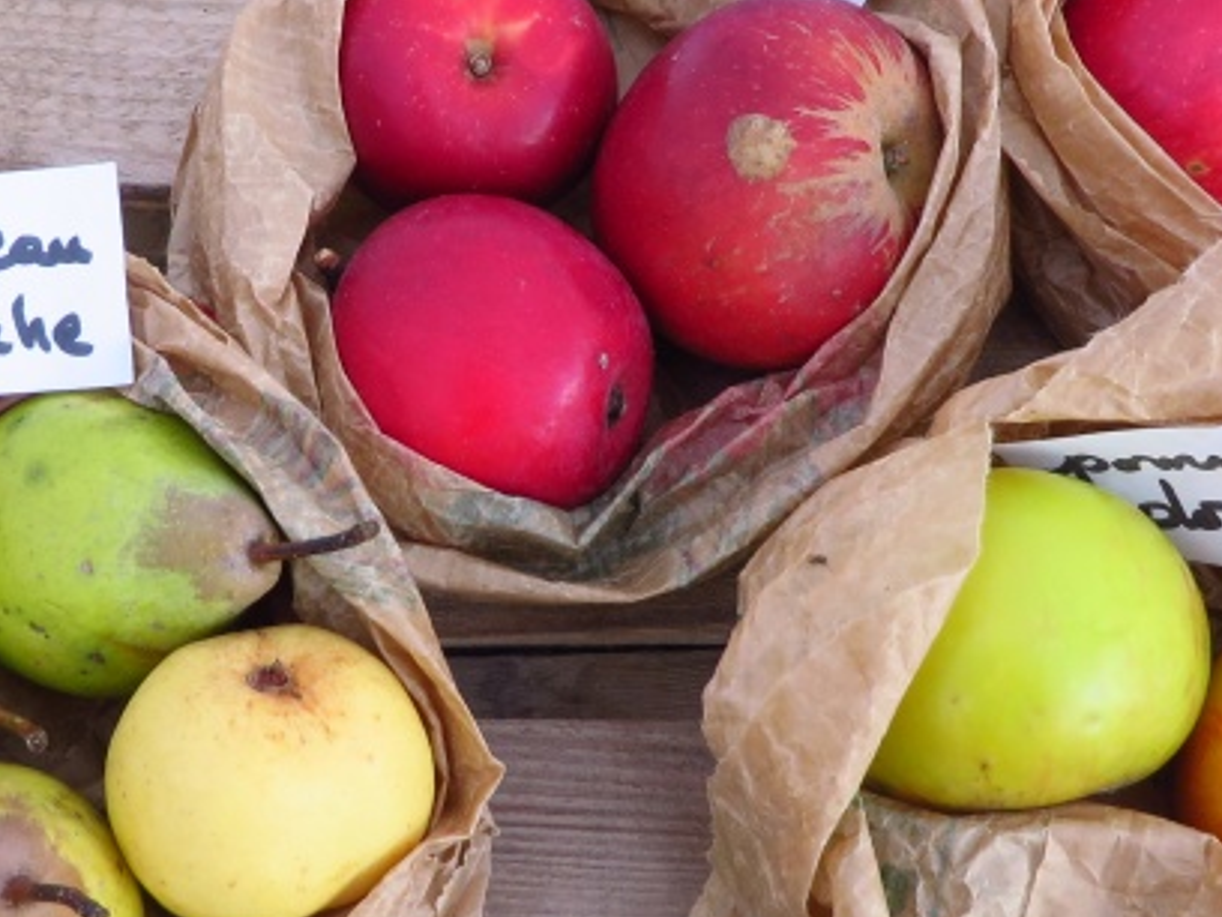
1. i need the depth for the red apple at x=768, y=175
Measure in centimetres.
Somewhere near 42.7 cm.
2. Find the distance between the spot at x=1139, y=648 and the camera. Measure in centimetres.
Maybe 39.7 cm.
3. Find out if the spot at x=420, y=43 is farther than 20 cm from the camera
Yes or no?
Yes.
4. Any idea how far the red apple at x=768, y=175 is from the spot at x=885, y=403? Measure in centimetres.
Just about 4.4 cm.
